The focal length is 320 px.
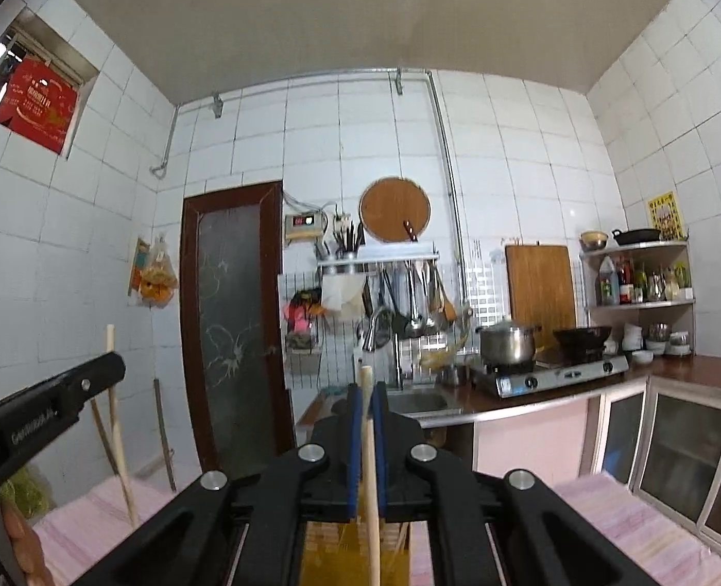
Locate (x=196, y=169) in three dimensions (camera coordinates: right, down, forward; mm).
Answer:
(-1033, -789, 1707)

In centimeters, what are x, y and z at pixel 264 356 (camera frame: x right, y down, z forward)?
(-50.9, 33.4, 161.3)

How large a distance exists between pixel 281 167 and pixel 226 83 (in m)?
0.83

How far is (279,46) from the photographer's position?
4.622 ft

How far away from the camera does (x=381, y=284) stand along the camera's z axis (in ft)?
5.08

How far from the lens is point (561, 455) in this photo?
39.75 inches

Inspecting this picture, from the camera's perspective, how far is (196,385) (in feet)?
5.28

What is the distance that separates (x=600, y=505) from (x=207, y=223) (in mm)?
2038

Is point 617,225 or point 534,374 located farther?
point 617,225

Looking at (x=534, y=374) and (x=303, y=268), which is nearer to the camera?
(x=534, y=374)

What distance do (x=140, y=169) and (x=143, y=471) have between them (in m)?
1.79

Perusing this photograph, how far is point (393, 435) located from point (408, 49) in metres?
2.13

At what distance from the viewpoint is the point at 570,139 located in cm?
166.8

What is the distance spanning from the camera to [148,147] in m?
1.55

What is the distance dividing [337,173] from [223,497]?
5.778 ft

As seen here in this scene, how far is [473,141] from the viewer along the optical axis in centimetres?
166.8

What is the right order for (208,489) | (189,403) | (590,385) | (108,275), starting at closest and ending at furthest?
(208,489) < (590,385) < (108,275) < (189,403)

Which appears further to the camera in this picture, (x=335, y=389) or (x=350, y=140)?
(x=350, y=140)

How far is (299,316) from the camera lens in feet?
5.12

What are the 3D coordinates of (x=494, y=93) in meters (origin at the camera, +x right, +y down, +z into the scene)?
(0.894, -1.367, 1.704)

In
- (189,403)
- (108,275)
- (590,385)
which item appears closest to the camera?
(590,385)

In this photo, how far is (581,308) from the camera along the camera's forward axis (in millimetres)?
1560

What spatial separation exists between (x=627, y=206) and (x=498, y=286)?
127.1 centimetres
